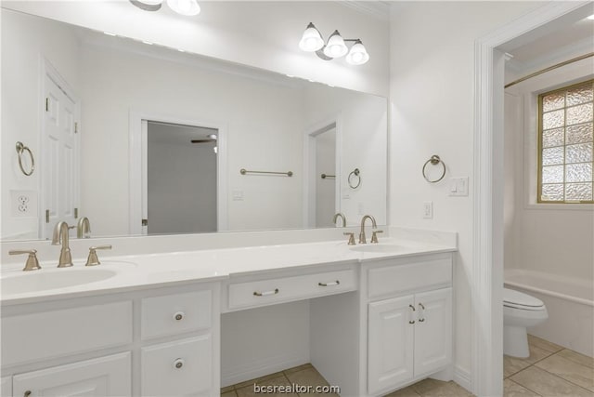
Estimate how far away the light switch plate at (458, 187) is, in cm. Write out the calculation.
Edge pixels: (458, 177), (458, 196)
Real span ~ 11.8 cm
Span in pixels = 196 - 177 = 19 px
Focal length ~ 280 px
Depth = focal length * real span / span in pixels = 280 * 11.8 / 19 = 173.9 cm
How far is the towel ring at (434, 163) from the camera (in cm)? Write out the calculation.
Edge pixels: (424, 179), (444, 161)
Real span ~ 17.2 cm
Span in pixels = sqrt((444 - 424)**2 + (179 - 161)**2) = 27 px
Depth = focal length * real span / span in pixels = 280 * 17.2 / 27 = 178.4 cm
